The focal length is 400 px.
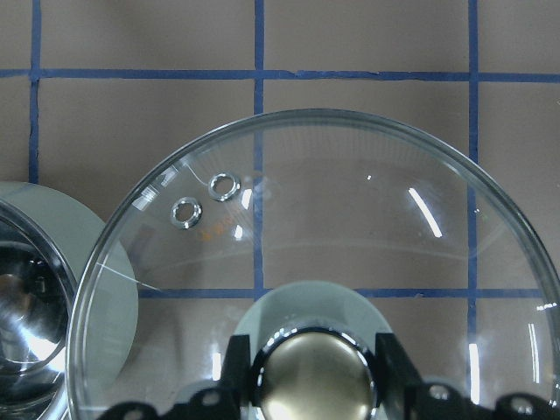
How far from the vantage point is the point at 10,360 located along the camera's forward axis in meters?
0.40

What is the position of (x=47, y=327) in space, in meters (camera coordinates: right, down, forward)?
(-0.236, 0.120, 0.400)

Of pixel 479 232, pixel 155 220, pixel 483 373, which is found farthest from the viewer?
pixel 479 232

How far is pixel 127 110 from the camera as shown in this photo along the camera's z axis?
1.434 ft

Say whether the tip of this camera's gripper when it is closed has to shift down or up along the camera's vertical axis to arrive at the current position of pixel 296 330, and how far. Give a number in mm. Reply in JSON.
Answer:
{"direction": "up", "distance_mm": 18}

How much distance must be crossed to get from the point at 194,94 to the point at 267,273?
8.22 inches

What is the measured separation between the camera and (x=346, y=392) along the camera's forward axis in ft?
0.43

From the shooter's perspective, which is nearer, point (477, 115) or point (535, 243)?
point (535, 243)

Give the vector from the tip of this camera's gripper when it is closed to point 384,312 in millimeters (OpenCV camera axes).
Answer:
(98, 55, 283)

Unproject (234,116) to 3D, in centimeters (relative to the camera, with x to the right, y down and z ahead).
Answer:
(-5.5, -9.8, 43.9)

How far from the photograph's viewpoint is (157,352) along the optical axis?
15.74 inches

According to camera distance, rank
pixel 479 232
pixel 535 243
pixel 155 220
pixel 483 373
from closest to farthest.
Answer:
pixel 535 243 < pixel 155 220 < pixel 483 373 < pixel 479 232

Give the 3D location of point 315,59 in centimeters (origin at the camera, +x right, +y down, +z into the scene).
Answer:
(3.3, -16.2, 44.0)

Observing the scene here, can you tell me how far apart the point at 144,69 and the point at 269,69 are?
0.13m

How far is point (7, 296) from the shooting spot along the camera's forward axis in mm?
399

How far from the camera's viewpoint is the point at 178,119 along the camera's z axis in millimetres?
438

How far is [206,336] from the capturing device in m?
0.41

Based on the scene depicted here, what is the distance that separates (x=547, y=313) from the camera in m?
0.20

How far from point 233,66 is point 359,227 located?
0.722 feet

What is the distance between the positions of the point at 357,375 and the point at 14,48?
19.40 inches

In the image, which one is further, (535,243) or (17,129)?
(17,129)

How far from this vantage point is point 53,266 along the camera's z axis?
311 millimetres

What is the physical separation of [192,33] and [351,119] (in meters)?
0.30

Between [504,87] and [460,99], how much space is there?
0.166ft

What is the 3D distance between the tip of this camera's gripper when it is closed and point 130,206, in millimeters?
117

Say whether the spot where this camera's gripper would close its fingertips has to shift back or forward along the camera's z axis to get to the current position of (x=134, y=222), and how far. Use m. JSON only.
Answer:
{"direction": "forward", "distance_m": 0.053}
